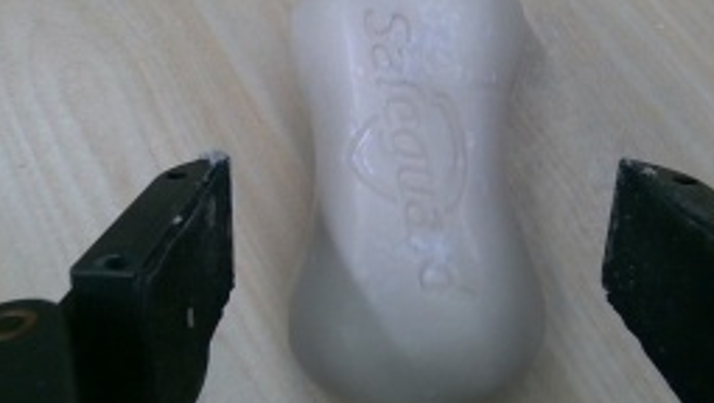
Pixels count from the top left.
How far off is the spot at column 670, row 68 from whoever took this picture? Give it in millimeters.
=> 149 mm.
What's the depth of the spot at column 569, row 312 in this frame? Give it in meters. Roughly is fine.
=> 0.14 m.
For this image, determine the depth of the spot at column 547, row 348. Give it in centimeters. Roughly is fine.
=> 14 cm.
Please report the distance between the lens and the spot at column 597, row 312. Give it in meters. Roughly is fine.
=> 0.14 m.
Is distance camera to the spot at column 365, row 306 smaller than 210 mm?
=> Yep.
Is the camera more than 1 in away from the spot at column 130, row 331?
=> Yep.
